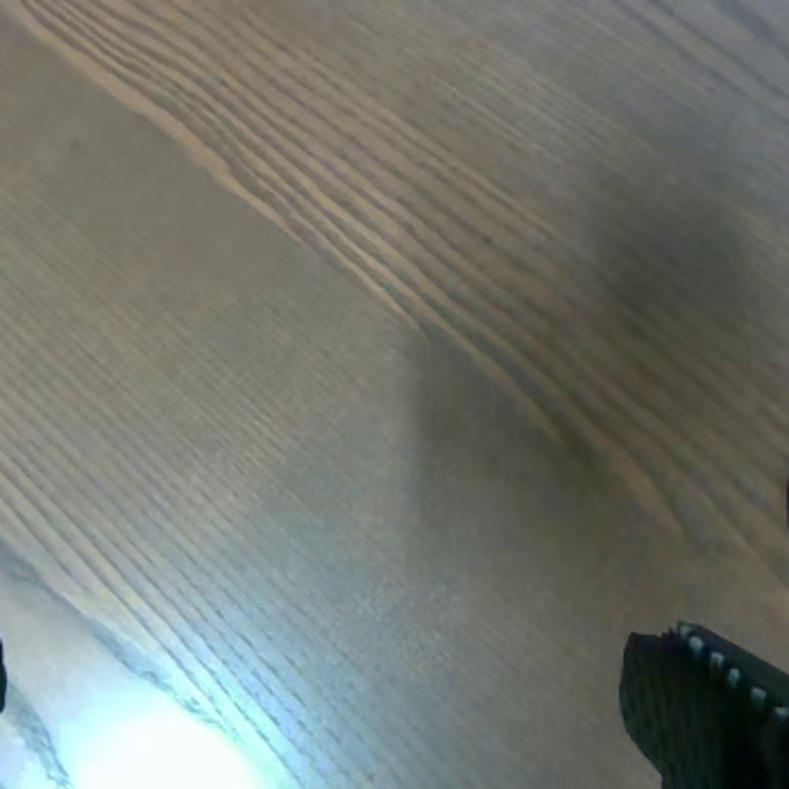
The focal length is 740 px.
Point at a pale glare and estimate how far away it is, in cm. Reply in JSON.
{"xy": [166, 767], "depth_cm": 29.9}
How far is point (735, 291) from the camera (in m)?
0.327
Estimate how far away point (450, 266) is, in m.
0.338
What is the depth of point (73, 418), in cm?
33.4
